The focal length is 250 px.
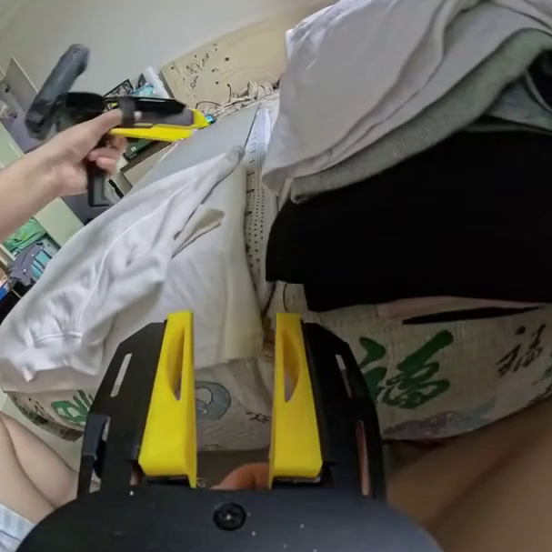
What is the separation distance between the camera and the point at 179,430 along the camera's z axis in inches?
2.30

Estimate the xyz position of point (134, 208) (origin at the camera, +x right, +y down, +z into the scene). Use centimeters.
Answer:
(-23.0, -12.0, 38.1)

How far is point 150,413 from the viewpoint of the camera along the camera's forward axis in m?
0.06

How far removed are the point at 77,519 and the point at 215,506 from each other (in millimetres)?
32

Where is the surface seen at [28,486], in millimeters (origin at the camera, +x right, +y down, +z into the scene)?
(-362, 303, 170)

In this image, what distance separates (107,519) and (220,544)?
2.5 centimetres

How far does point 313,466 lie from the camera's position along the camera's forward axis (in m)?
0.05

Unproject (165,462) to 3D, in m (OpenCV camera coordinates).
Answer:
(-0.027, 0.047, 0.049)

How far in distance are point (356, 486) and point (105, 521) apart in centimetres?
6.1

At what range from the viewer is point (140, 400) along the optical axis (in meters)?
0.06

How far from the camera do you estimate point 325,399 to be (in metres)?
0.07

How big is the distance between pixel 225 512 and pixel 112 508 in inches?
1.00

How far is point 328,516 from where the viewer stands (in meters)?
0.04

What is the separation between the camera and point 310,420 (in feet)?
0.22

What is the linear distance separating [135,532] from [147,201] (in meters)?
0.43

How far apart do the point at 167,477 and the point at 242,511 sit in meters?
0.02

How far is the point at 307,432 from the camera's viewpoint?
0.208 ft

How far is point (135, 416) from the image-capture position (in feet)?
0.19
